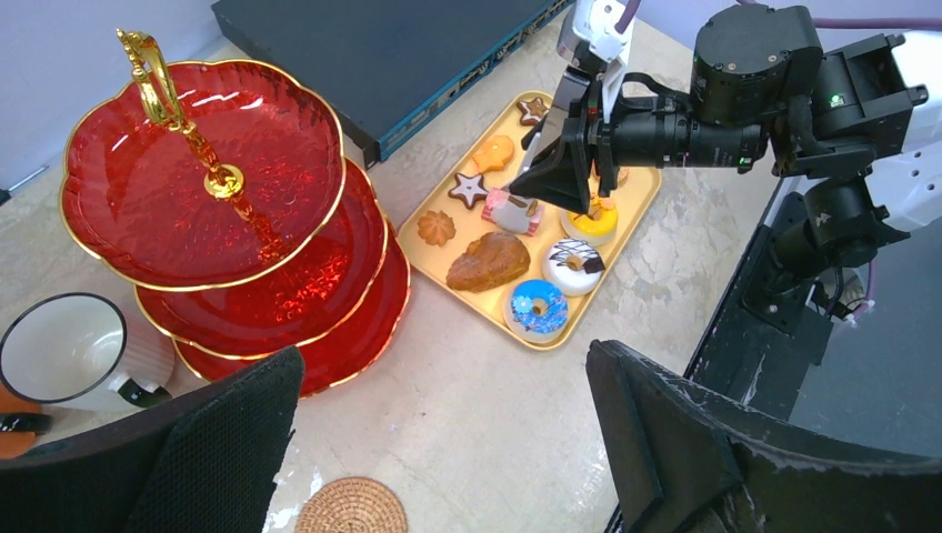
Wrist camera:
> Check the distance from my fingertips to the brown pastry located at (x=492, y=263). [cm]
37.7
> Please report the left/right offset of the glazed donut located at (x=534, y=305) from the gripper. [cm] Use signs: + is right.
+6.8
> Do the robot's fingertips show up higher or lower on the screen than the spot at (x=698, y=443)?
higher
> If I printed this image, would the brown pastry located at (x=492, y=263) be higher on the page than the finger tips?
yes
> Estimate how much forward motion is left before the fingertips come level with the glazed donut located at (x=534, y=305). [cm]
23.4
